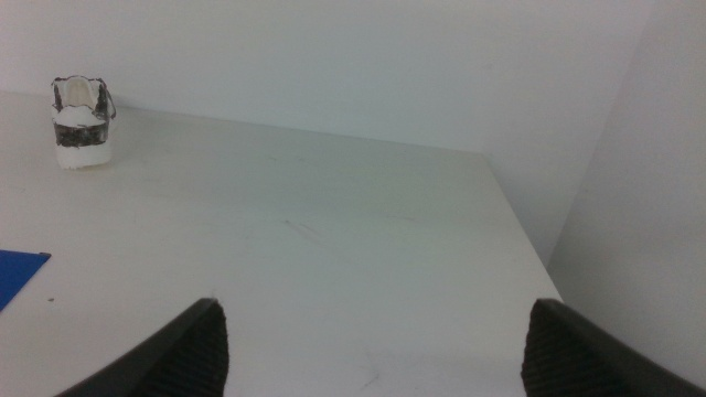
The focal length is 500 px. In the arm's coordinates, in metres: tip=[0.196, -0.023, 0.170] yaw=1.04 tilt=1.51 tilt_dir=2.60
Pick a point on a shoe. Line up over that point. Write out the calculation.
Shoe: at (81, 121)
Where the gripper would land: below the image
Error right in the image ≈ -0.249 m
Error up in the image ≈ 0.350 m
Image right, in the arm's axes = (cos(yaw), sin(yaw)) = (cos(1.04), sin(1.04)) = (0.506, 0.862)
Image up, in the arm's axes = (-sin(yaw), cos(yaw)) = (-0.862, 0.506)
Move = error right · image right + error up · image up = -0.249 · (0.506, 0.862) + 0.350 · (-0.862, 0.506) = (-0.428, -0.038) m
Target = tip + move = (0.196, -0.023) + (-0.428, -0.038) = (-0.232, -0.061) m
Distance to move = √((-0.428)² + (-0.038)²) = 0.430 m
Lined up already (within 0.02 m)? 0.430 ≥ 0.02, so no
